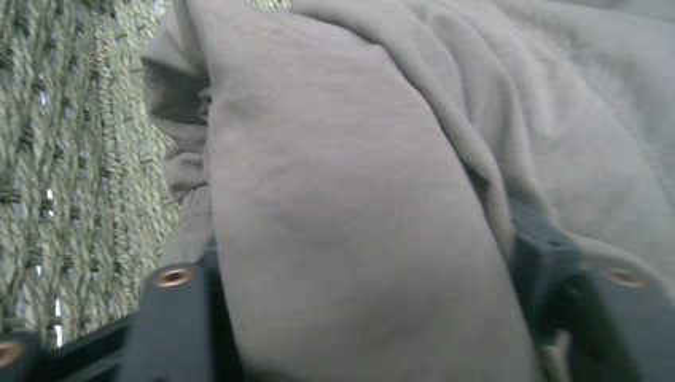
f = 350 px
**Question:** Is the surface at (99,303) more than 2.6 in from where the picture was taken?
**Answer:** yes

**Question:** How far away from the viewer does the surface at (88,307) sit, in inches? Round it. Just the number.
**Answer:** 5

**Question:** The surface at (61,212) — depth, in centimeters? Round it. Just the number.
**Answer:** 13

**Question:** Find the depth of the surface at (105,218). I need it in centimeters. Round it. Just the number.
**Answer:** 16

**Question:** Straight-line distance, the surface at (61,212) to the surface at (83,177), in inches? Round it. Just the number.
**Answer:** 1

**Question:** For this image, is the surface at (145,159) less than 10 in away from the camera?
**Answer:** yes

